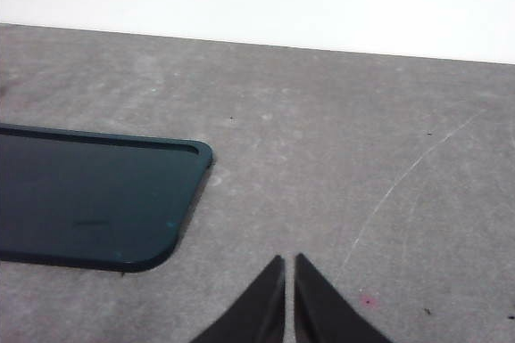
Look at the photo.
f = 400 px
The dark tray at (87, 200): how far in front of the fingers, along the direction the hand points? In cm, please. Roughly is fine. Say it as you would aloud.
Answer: Eighteen centimetres
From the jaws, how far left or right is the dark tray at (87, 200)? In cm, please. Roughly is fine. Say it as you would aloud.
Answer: Sixteen centimetres left
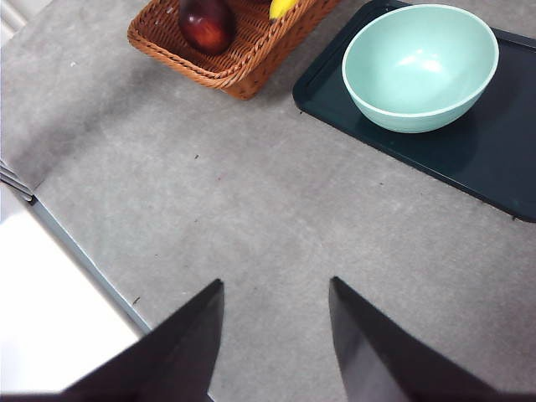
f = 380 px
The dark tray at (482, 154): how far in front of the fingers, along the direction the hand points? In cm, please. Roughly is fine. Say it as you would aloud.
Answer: Twenty-one centimetres
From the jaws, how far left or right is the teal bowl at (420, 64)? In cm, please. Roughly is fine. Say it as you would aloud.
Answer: Fourteen centimetres right
